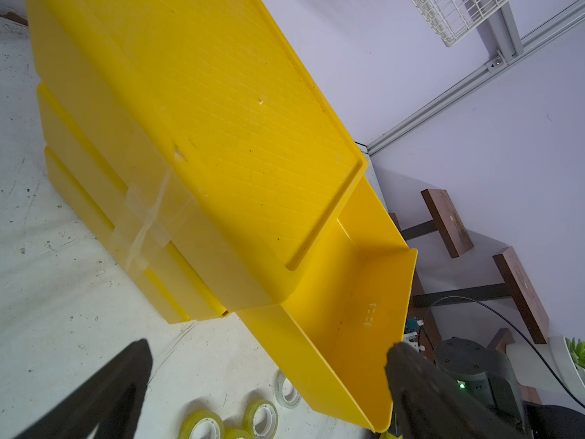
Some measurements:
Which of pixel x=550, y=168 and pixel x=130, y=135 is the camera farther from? pixel x=550, y=168
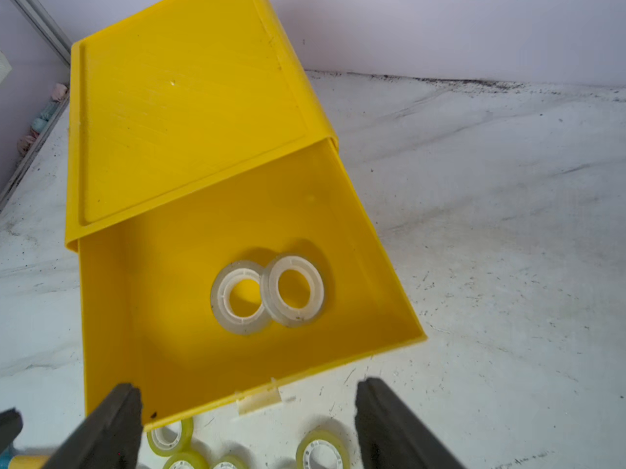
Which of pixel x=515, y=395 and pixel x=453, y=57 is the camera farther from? pixel x=453, y=57
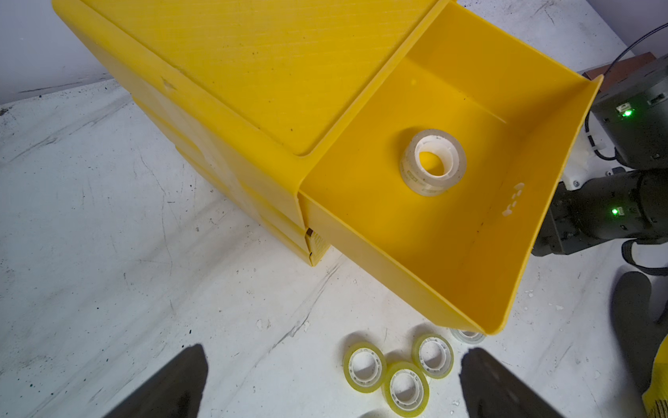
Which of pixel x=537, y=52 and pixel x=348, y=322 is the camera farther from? pixel x=348, y=322
